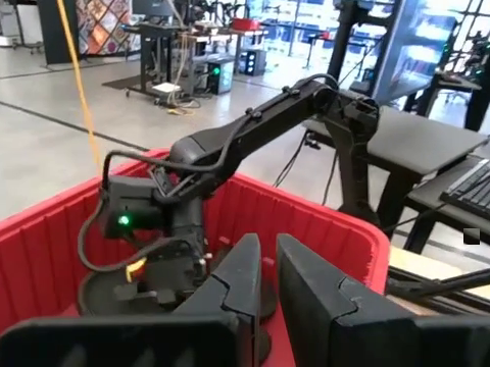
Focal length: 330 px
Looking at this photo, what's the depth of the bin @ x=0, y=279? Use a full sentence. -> The distance between the lens and the bin @ x=0, y=279 is 0.382 meters.
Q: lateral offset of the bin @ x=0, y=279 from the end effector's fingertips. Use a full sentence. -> To be in line with the bin @ x=0, y=279, the fingertips should slide 0.288 meters left.
